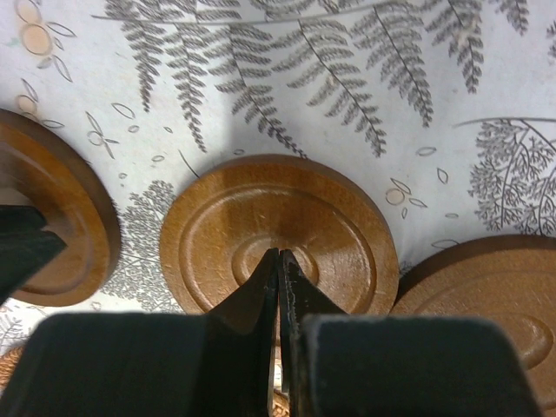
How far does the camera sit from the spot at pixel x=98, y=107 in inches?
~5.6 in.
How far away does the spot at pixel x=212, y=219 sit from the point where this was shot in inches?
~5.8 in.
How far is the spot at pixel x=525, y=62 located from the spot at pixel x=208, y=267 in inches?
~5.7 in.
